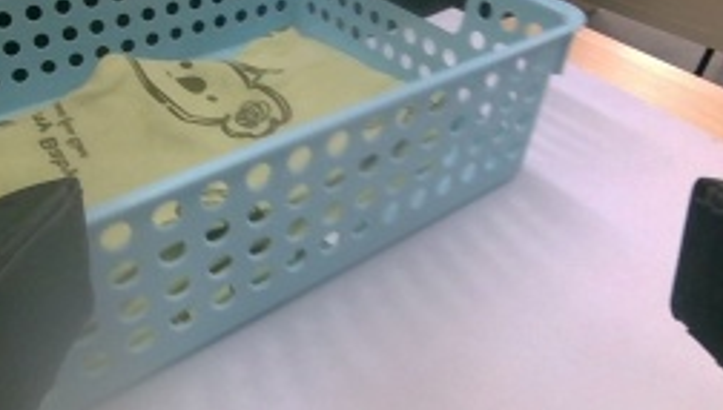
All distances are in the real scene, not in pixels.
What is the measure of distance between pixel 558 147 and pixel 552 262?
0.084 meters

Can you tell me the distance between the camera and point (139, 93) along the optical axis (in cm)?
27.3

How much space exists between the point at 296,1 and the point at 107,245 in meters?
0.278

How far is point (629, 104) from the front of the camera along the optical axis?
361 mm

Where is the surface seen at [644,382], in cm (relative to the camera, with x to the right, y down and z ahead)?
(9.7, 6.1, 22.5)

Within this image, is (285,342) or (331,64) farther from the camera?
(331,64)

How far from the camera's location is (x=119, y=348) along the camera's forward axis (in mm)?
192

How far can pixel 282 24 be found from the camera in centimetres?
40.5

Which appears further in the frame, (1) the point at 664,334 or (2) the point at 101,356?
(1) the point at 664,334

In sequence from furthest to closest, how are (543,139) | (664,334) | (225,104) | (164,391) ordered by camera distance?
(543,139), (225,104), (664,334), (164,391)

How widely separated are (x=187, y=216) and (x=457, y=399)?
0.361 ft

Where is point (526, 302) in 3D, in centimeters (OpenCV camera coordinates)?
(6.4, 3.7, 25.0)

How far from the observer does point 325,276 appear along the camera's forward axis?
0.247 metres

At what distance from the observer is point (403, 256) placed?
0.868ft

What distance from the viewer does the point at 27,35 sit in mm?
307

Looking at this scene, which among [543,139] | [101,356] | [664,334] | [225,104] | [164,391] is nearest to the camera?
[101,356]

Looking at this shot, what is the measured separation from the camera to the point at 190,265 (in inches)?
7.51

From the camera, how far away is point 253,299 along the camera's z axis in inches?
8.84

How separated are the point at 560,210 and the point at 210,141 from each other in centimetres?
16.1

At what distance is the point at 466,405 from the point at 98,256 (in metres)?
0.128

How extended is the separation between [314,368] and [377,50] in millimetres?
202

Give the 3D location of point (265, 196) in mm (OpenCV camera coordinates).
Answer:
(-30, -3, 192)

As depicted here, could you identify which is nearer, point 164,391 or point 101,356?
point 101,356
